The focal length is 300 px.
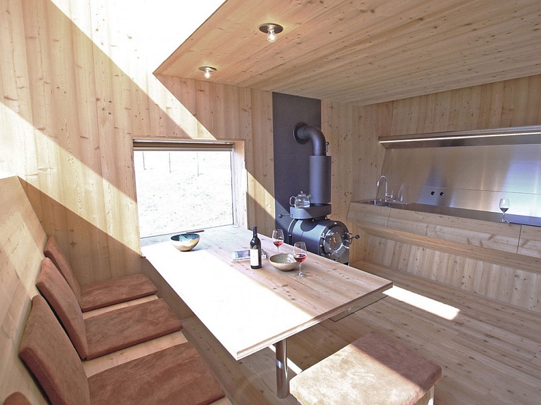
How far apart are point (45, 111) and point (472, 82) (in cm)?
398

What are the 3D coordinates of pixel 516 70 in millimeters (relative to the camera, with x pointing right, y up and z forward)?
(2287, 1229, 2818)

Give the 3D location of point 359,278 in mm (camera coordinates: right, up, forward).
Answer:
(543, -465, 1847)

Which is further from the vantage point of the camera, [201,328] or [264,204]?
[264,204]

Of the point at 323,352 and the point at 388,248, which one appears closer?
the point at 323,352

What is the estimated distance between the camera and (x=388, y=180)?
4617mm

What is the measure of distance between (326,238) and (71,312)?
2.33m

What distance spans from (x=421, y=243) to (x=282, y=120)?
7.94 feet

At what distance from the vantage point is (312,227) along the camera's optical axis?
11.0 ft

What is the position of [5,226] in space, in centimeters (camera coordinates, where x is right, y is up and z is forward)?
(-120, -11, 138)

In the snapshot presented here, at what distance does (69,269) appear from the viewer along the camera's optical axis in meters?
2.20

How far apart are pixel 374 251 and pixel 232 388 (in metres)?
3.21

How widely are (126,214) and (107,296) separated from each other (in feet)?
2.34

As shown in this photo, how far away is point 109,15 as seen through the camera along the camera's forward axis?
2436 mm

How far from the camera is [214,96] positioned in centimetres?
304

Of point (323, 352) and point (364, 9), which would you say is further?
point (323, 352)

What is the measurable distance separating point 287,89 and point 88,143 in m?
2.05

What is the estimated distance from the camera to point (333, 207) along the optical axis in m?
4.25

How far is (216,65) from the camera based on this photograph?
2496 millimetres

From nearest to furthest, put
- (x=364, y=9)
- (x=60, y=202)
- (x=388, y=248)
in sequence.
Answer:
(x=364, y=9), (x=60, y=202), (x=388, y=248)

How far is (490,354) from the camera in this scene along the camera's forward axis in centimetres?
242

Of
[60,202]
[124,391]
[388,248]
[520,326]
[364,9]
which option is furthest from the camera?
[388,248]

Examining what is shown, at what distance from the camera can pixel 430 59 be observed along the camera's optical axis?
8.13 ft
